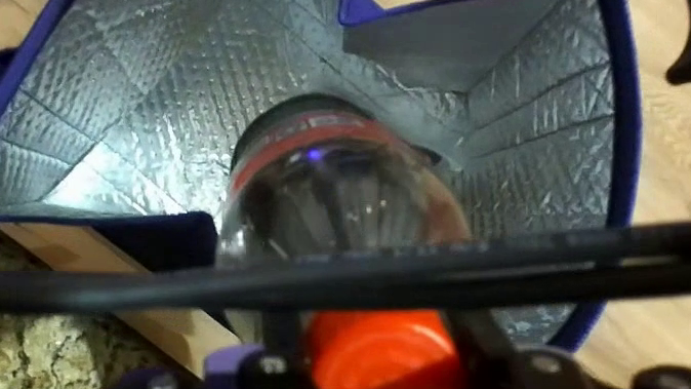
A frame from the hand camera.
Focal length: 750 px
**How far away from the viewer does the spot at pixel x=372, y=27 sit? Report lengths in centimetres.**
40.7

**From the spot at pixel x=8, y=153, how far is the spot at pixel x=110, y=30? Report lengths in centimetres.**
8.8

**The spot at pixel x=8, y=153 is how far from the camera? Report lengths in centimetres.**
37.2

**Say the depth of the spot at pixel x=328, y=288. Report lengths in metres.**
0.113

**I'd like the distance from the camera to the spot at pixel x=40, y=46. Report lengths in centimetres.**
33.0

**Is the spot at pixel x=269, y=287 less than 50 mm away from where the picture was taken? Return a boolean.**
false

